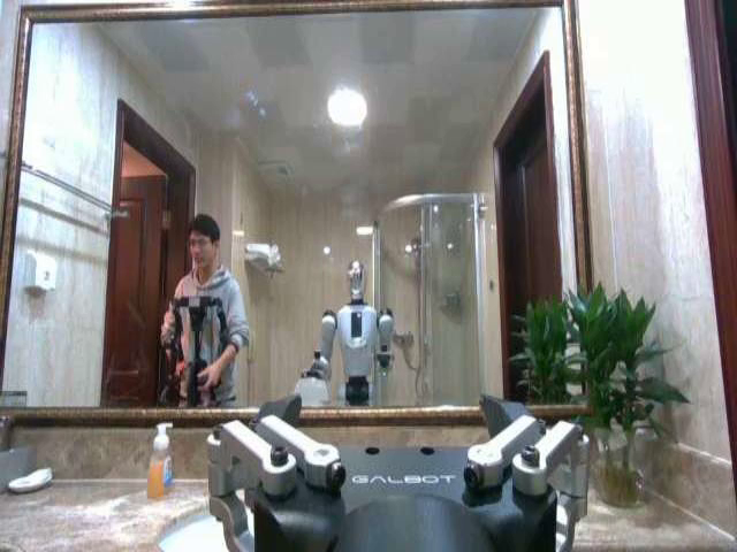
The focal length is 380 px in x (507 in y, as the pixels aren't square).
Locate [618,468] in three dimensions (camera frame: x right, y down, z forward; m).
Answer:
(0.537, 0.321, 0.835)

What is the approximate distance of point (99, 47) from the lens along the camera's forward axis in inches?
66.42

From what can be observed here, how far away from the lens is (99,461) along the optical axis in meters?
1.082

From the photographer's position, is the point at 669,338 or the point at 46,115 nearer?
the point at 669,338

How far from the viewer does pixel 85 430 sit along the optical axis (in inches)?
43.15

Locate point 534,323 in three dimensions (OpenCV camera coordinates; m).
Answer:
(0.505, 0.111, 1.208)

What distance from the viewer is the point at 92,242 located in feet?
5.293

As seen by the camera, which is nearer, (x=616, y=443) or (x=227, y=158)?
(x=616, y=443)

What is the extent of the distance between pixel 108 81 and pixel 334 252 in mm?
1811

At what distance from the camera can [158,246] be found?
2.296 meters

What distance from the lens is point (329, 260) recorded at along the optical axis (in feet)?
10.545

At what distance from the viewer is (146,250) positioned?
2.296 m

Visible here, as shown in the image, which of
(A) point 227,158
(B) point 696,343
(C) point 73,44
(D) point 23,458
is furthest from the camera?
(A) point 227,158

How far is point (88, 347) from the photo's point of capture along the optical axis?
1.567 meters

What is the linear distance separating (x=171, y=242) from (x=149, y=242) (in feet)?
0.448

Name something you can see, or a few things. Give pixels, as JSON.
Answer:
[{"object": "mirror", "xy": [438, 138]}]

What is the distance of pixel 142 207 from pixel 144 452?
163.8 centimetres

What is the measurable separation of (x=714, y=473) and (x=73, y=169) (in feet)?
7.066
